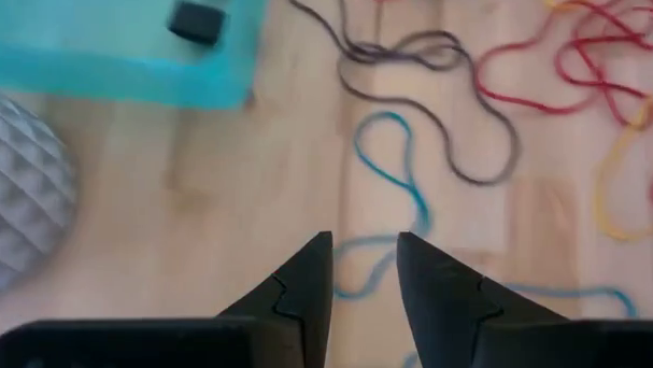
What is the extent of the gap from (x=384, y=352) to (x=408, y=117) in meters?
0.14

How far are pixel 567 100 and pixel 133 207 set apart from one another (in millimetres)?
291

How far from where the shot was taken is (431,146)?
0.22 meters

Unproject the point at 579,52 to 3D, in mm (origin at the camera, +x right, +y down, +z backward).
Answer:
(172, -89, -231)

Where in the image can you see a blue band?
(391, 163)

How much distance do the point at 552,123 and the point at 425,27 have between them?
0.11 m

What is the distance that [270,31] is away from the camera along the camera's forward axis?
9.79 inches

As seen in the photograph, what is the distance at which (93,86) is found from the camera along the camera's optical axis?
22.3 cm

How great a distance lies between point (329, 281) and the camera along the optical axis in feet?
0.29

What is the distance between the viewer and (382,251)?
21.0 cm

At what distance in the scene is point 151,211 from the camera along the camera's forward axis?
0.23 meters

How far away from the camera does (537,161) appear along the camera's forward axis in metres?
0.22

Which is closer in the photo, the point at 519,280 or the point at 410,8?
the point at 519,280

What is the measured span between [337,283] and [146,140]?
158mm

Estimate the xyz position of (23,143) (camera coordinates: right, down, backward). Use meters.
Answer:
(-0.166, -0.022, -0.192)

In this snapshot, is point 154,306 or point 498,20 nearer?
point 154,306

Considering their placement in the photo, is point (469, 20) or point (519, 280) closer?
point (519, 280)

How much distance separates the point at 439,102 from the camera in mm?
229
